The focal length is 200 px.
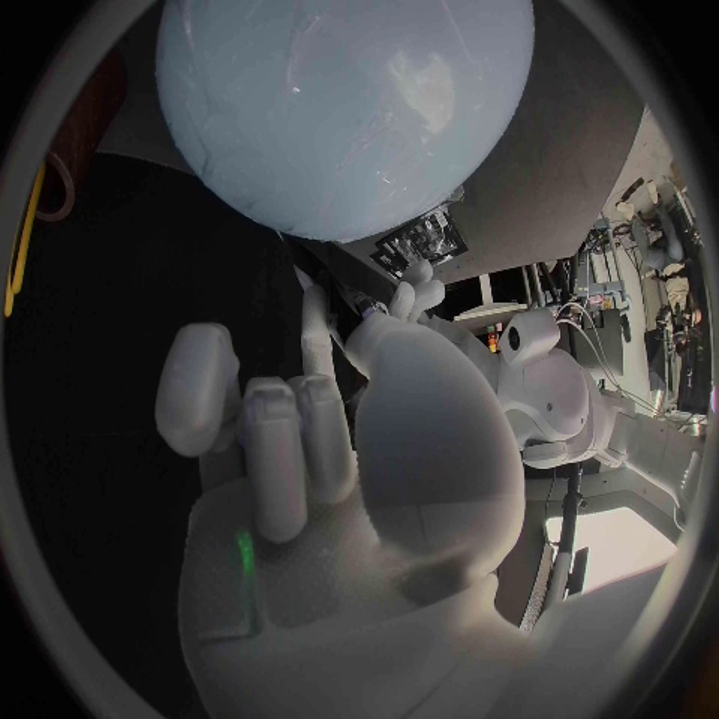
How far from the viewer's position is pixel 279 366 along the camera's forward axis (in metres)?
0.65

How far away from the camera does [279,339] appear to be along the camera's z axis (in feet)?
2.15

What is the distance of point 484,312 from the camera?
1.37 meters

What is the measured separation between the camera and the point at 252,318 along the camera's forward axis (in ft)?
1.88

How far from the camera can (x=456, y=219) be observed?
0.34 meters

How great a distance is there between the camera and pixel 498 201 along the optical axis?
27.6cm

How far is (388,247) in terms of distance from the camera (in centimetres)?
42.8

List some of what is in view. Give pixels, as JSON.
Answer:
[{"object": "balloon", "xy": [346, 105]}]

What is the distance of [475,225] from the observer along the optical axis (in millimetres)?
351
